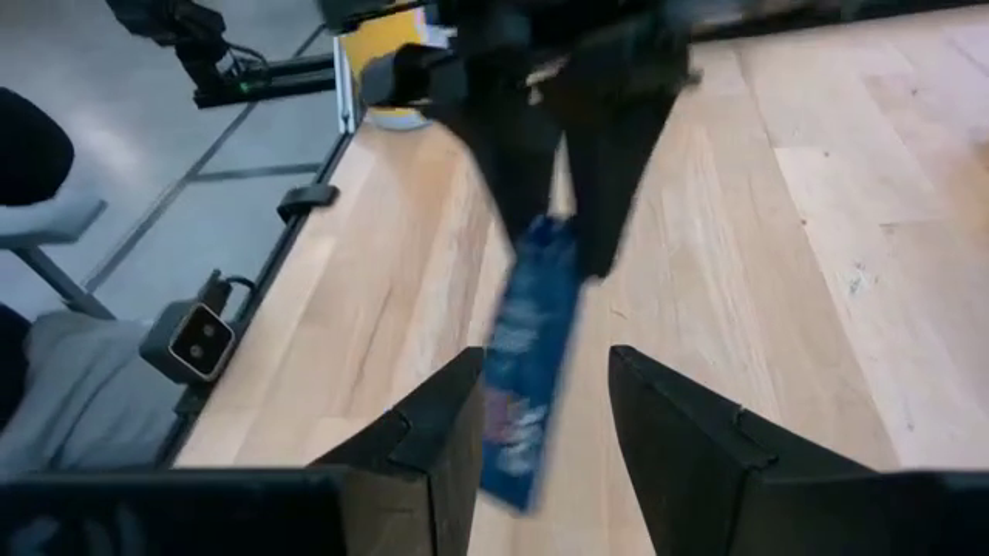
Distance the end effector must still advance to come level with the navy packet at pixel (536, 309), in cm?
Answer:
6.8
